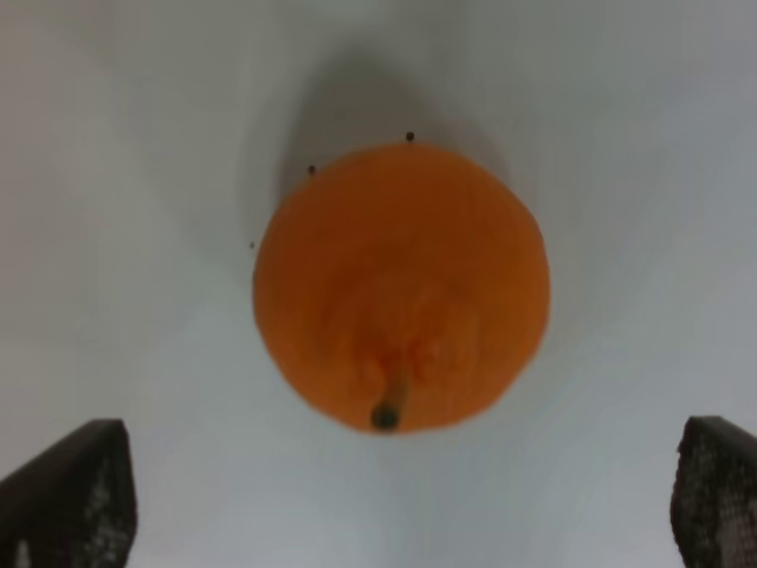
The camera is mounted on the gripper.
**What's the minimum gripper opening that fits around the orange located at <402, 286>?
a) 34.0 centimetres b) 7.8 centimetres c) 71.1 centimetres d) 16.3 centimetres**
b)

